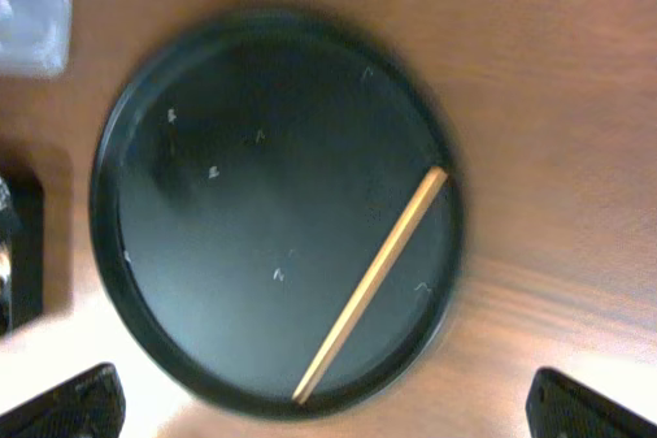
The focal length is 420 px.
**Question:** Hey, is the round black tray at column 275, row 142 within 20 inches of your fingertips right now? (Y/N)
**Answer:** Y

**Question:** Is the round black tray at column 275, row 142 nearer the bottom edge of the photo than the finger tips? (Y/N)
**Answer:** N

